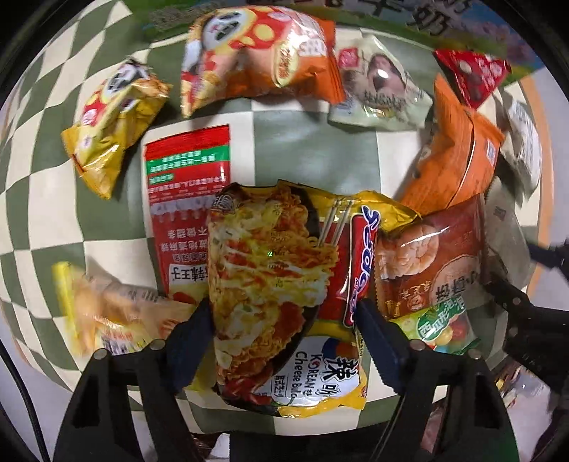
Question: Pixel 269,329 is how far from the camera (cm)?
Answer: About 9.2 cm.

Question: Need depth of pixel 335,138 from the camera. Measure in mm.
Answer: About 109 mm.

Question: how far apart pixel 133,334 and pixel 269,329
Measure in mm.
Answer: About 95 mm.

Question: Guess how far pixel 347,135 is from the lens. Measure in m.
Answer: About 0.109 m.

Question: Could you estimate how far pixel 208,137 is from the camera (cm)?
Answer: About 10.5 cm.

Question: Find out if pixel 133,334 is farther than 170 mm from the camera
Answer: No.

